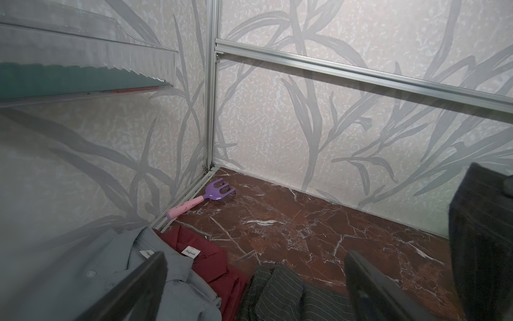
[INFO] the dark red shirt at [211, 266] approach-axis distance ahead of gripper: 17.5 centimetres
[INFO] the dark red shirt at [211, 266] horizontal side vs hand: left
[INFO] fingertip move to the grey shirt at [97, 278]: 24.0 centimetres left, 18.6 centimetres down and 11.1 centimetres forward
